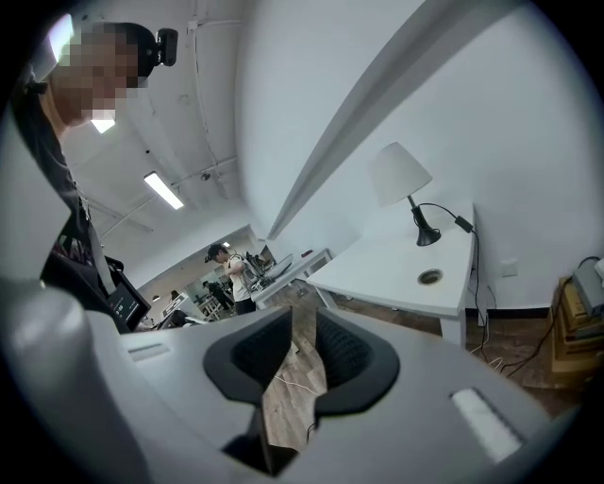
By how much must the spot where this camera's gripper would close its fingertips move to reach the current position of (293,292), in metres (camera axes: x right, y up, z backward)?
(-0.245, -1.127, -2.906)

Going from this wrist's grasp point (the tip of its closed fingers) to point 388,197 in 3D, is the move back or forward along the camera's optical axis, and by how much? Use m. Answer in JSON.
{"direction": "forward", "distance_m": 0.304}

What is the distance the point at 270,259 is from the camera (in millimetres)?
4422

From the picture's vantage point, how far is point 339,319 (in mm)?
85

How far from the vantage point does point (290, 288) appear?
342.4 cm

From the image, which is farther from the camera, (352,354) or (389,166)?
(389,166)

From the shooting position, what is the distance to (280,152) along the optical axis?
1185 millimetres

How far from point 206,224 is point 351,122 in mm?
3969

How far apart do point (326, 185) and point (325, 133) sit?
0.478m

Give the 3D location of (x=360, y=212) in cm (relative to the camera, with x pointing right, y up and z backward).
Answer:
(41.1, 19.8, -100.5)

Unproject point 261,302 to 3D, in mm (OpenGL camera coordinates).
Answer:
(-411, -604, -1246)

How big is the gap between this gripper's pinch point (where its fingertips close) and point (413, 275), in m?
0.379

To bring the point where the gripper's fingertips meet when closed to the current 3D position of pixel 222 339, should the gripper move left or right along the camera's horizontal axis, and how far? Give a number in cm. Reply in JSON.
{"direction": "left", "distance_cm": 3.3}

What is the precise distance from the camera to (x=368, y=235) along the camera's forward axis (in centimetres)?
101.6

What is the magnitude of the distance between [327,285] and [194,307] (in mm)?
519

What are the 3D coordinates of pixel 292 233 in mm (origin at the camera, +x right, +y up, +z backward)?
(-223, 99, -2366)

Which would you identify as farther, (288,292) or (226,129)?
(288,292)

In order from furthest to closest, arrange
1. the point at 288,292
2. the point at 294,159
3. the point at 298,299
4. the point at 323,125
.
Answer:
the point at 288,292
the point at 298,299
the point at 294,159
the point at 323,125

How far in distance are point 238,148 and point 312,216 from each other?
1894mm

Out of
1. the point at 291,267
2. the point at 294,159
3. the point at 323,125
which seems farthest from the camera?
the point at 291,267

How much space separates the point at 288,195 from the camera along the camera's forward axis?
4.847ft

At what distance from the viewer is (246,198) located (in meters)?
3.373

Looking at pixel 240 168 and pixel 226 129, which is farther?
pixel 240 168

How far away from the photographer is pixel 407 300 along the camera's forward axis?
0.887 ft

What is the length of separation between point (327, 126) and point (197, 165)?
103.55 inches

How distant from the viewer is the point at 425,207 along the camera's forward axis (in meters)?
0.599

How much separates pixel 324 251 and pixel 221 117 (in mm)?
2376
